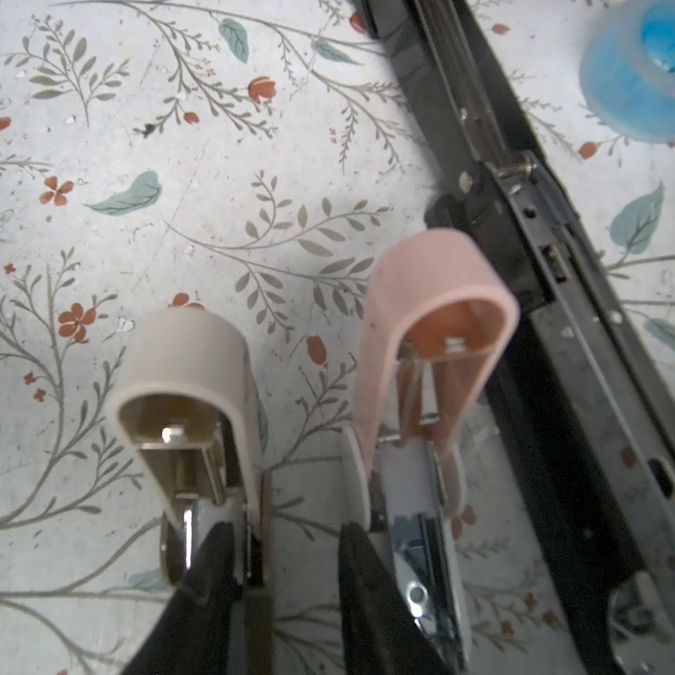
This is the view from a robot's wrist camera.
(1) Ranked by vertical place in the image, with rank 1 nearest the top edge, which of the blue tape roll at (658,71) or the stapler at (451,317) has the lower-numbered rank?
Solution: the blue tape roll
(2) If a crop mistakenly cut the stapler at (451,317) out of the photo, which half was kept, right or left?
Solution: left
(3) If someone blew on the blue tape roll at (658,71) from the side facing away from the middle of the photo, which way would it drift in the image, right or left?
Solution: left
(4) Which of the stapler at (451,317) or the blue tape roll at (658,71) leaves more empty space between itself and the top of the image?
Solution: the stapler
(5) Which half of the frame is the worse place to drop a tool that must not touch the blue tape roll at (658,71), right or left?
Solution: right
